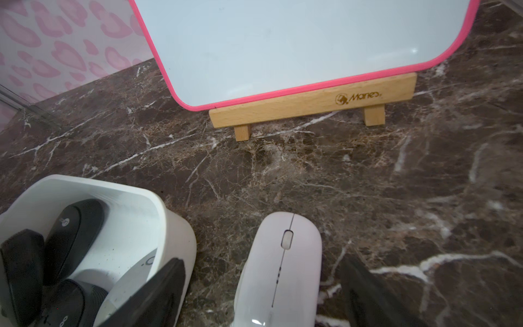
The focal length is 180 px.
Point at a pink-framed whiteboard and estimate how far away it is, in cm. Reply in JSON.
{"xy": [237, 51], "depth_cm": 18.0}
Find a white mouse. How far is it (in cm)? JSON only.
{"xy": [278, 285], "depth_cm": 13.5}
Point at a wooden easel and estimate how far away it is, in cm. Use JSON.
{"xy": [367, 94], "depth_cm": 16.1}
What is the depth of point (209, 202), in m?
0.221
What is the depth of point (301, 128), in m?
0.231
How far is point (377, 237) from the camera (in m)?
0.158
